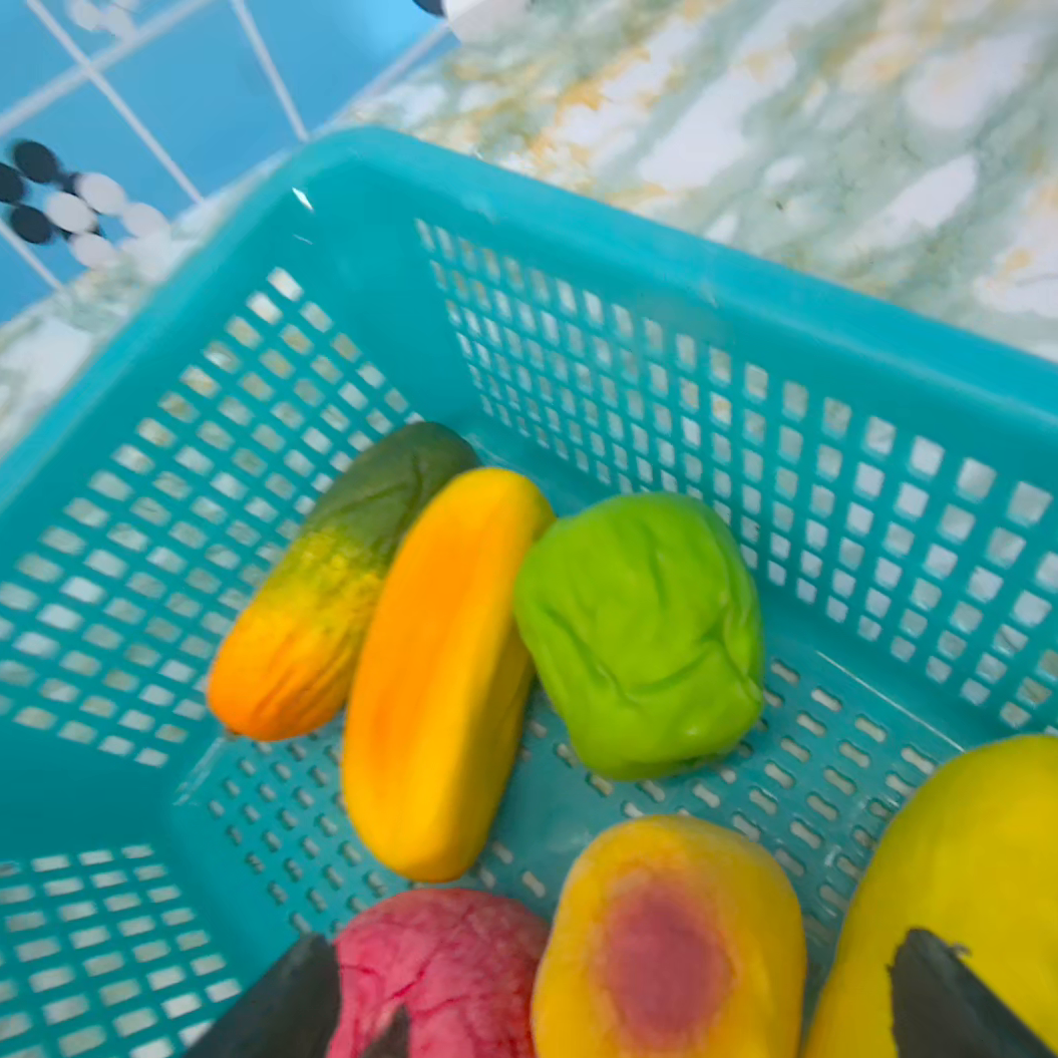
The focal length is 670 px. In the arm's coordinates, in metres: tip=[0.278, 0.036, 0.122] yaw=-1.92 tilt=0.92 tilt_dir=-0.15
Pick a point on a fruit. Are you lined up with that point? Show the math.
Fruit: pixel (437, 668)
Spot straight below the gripper: (673, 945)
Error right in the picture ≈ -0.071 m
Error up in the picture ≈ 0.069 m
Picture right, in the arm's axes = (cos(yaw), sin(yaw)) = (cos(-1.92), sin(-1.92)) = (-0.342, -0.940)
Picture up, in the arm's axes = (-sin(yaw), cos(yaw)) = (0.940, -0.342)
Move = error right × picture right + error up × picture up = -0.071 × (-0.342, -0.940) + 0.069 × (0.940, -0.342) = (0.089, 0.043) m
Target = tip + move = (0.278, 0.036) + (0.089, 0.043) = (0.367, 0.079) m
Distance to move = √(0.089² + 0.043²) = 0.099 m
Lined up (within 0.02 m)? 0.099 ≥ 0.02, so no
